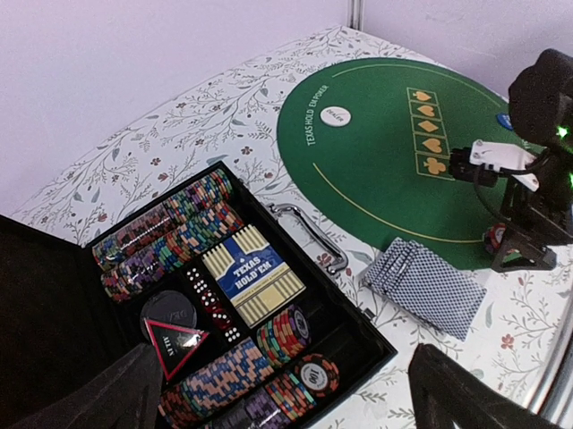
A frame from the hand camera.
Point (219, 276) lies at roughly 28.8 cm from the camera.
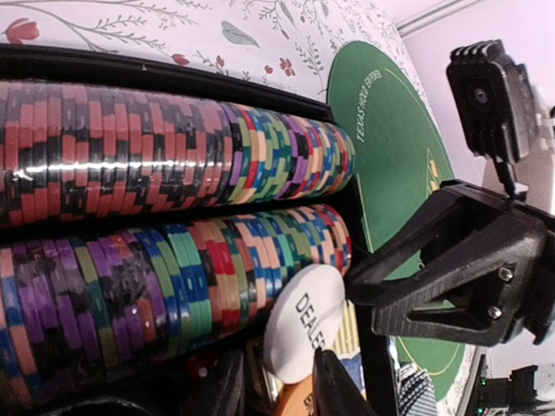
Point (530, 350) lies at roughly 52.1 cm from the camera.
